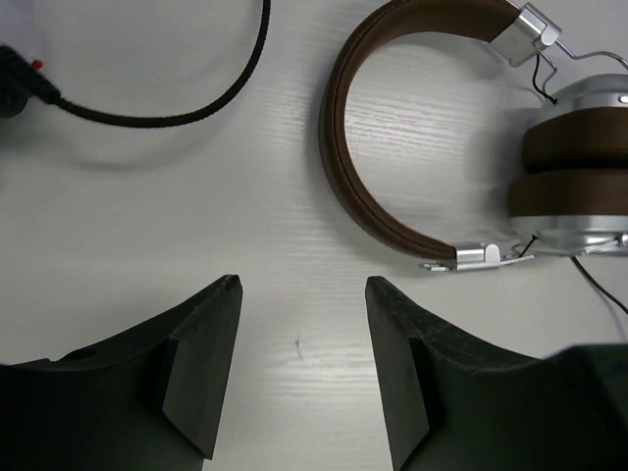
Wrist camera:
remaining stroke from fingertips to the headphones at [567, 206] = 5.7 cm.
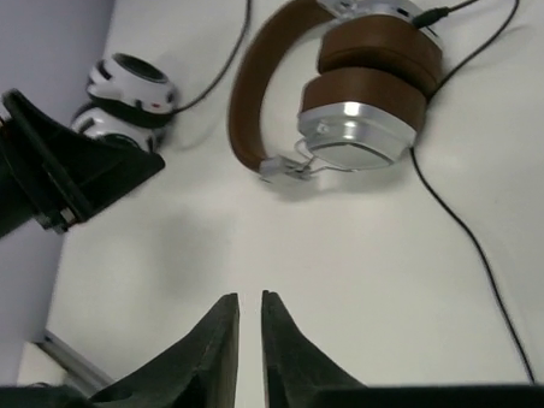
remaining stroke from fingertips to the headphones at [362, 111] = 15.6 cm.
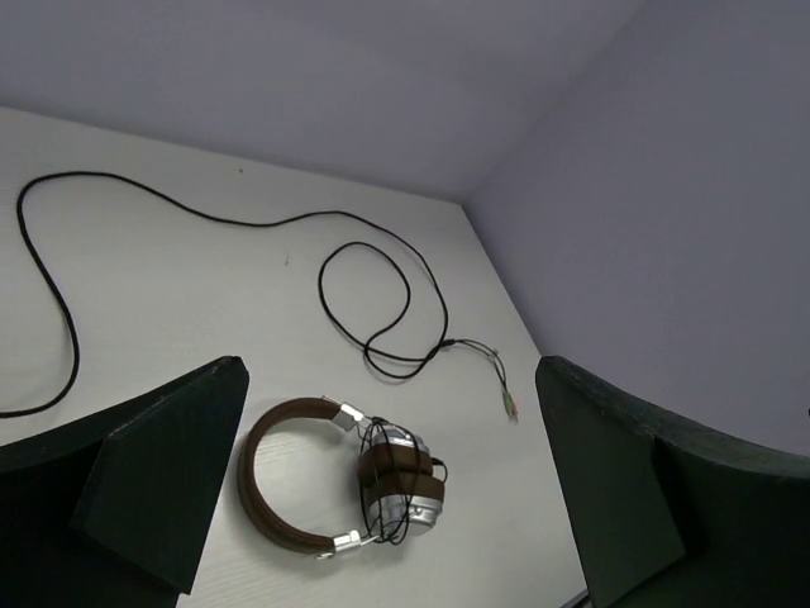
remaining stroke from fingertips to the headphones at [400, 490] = 8.3 cm.
